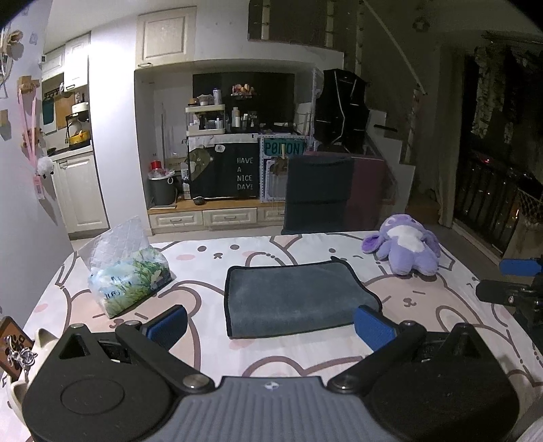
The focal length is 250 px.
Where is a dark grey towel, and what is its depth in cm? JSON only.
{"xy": [266, 301], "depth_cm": 47.9}
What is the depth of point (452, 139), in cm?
220.4
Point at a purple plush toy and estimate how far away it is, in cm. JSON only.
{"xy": [410, 246], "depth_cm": 57.3}
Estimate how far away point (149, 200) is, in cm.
205.6
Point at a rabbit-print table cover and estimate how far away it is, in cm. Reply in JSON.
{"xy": [440, 301], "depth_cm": 49.0}
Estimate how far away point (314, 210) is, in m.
1.369
